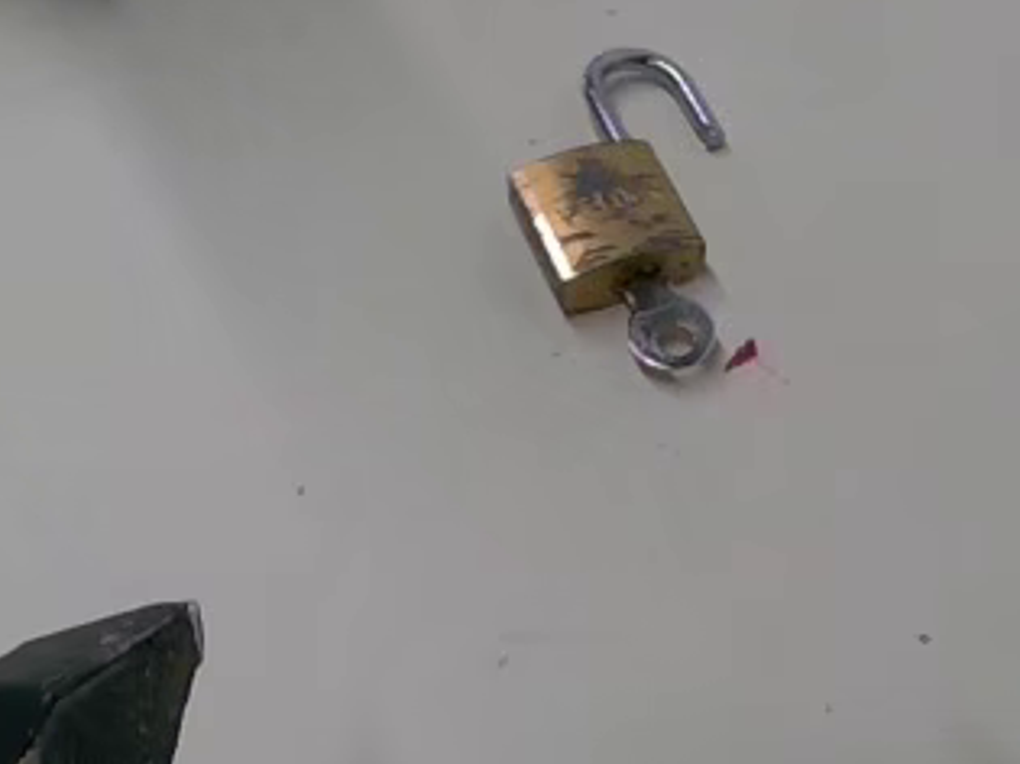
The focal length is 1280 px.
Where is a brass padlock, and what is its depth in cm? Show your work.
Position in the image: (600, 212)
Edge pixels: (511, 204), (686, 213)
Size in pixels = √((686 - 511)² + (213 - 204)²) = 175 px
Real size ≈ 2.6 cm
Distance from the camera = focal length · real size / size in pixels = 1280 · 2.6 / 175 = 19.0 cm
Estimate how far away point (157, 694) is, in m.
0.093
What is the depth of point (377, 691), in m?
0.163
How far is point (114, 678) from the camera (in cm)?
8.4
